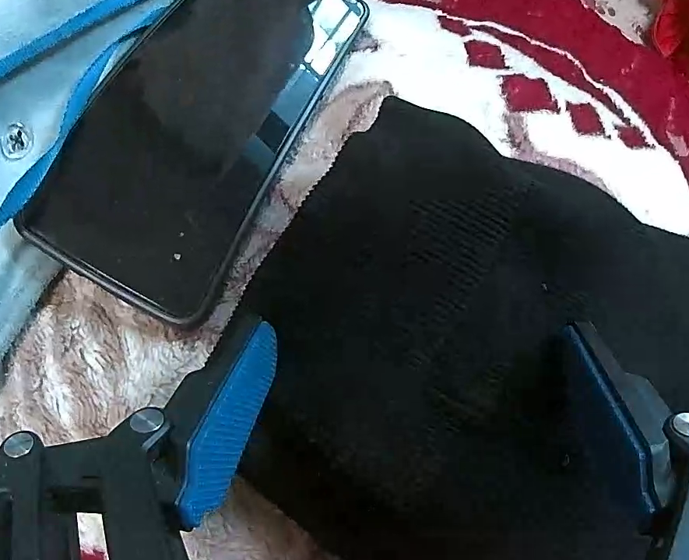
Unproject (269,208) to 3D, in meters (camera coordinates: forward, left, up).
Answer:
(0.164, 0.026, 0.024)

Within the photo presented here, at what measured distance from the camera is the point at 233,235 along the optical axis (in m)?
0.152

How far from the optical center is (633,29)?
0.332 meters

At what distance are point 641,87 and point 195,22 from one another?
244 millimetres

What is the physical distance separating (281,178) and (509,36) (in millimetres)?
157

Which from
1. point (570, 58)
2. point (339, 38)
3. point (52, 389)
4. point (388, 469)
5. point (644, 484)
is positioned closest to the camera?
point (644, 484)

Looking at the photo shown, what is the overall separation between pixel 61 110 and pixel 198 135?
56 millimetres

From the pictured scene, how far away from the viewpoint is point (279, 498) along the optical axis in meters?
0.126

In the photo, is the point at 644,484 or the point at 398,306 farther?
the point at 398,306

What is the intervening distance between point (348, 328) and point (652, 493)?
0.086 m

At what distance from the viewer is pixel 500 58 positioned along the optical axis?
214 millimetres

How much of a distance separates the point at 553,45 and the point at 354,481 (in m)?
0.244

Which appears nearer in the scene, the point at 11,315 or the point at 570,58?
the point at 11,315

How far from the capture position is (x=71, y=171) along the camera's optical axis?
0.141 m

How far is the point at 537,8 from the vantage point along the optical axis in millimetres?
245

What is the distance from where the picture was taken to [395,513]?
11.3cm

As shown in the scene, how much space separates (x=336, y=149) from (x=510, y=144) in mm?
75

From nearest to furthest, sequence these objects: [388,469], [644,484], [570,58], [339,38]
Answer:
[644,484] < [388,469] < [339,38] < [570,58]

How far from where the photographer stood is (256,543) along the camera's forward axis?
127 millimetres

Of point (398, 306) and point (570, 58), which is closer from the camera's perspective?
point (398, 306)

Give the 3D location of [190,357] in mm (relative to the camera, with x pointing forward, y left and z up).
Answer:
(141, 47, -24)

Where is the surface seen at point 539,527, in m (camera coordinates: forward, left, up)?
(0.106, -0.047, -0.067)

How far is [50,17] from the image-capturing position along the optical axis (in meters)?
0.128
